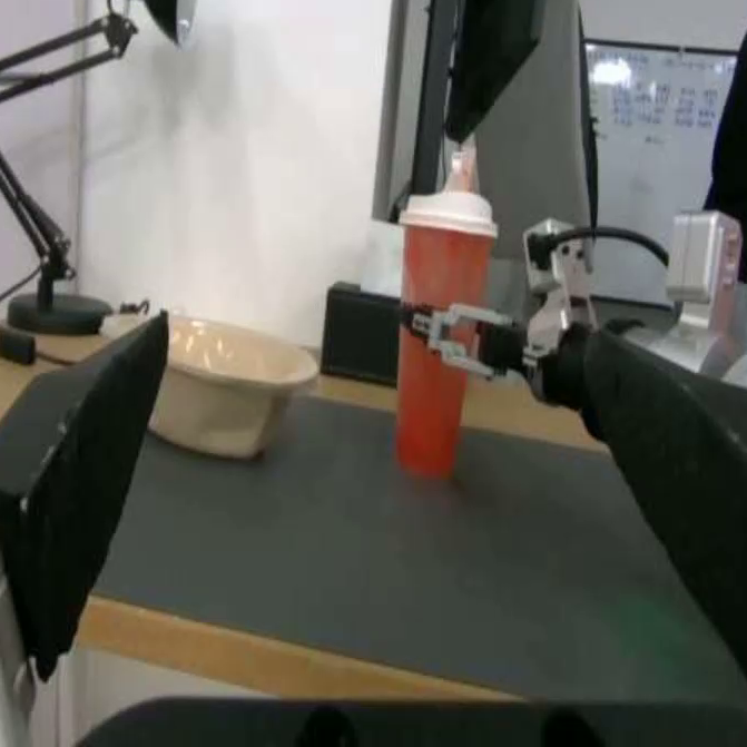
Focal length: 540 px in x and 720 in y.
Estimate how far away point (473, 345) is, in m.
0.445
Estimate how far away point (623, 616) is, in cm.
34.1
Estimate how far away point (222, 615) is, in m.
0.294
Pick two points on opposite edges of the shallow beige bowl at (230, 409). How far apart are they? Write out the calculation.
Physical size ≈ 12.8 cm
Edge pixels: (221, 456), (248, 329)
Size in the image = √((248 - 221)² + (456 - 329)²) = 130 px
